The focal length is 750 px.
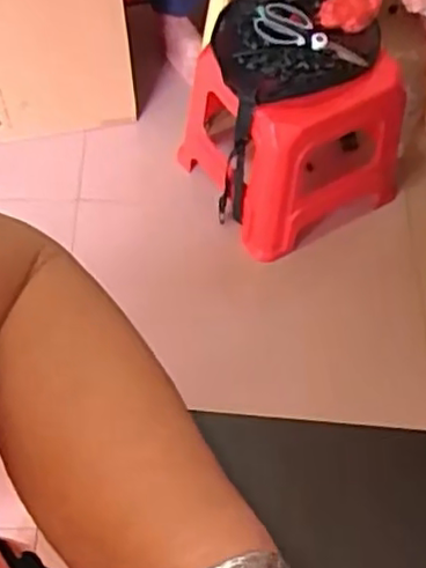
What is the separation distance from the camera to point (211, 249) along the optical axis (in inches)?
54.34

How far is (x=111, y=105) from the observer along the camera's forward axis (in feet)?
4.88

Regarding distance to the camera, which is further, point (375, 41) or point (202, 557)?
point (375, 41)

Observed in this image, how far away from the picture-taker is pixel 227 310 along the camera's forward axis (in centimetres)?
144.9

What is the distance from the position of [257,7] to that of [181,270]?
47.8cm

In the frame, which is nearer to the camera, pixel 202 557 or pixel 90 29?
pixel 202 557

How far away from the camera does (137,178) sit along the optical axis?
1.44 m

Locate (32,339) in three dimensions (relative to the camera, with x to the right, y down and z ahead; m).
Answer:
(-0.075, 0.023, 0.307)

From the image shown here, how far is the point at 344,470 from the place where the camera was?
1.172 ft

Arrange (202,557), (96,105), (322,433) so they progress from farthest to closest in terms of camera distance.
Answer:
(96,105), (322,433), (202,557)

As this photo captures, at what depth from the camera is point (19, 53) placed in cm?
134.8

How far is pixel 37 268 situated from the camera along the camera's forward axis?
332 mm

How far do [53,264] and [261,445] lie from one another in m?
0.13

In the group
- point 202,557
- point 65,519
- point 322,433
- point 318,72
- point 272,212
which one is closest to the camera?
point 202,557

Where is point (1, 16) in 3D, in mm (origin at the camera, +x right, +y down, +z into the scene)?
(-360, -453, 1280)

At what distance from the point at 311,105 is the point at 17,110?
61.3cm

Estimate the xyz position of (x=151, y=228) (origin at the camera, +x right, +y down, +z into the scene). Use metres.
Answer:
(-0.114, -0.101, 1.373)

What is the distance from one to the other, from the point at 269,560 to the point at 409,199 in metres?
1.24

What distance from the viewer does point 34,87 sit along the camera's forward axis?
1.41 meters

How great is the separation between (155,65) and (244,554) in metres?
1.49

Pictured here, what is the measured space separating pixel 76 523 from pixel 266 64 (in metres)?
1.01

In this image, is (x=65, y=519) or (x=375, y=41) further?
(x=375, y=41)

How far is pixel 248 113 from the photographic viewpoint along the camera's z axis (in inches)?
45.54
